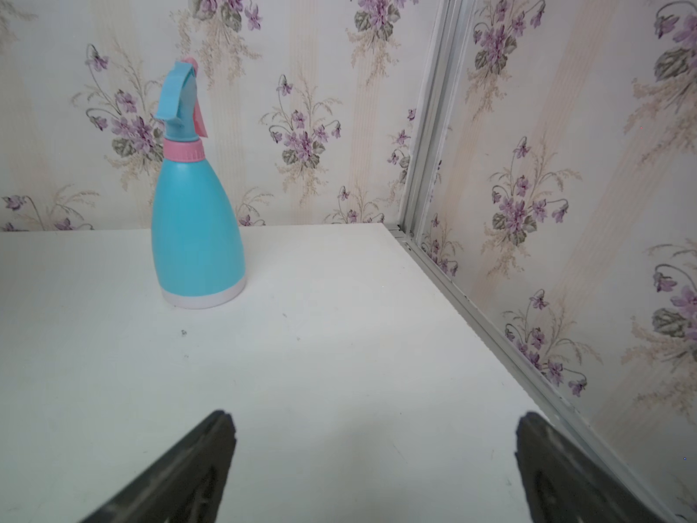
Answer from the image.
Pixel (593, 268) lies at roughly 29.8 cm from the camera.
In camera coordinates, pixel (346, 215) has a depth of 57.4 cm.
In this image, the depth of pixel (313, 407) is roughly 23.8 cm.
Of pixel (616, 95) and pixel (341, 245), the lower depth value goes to pixel (616, 95).
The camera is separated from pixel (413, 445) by 22.0 cm.
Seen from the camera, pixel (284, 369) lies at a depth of 26.6 cm.
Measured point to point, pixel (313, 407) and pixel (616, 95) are 39.8 cm apart.
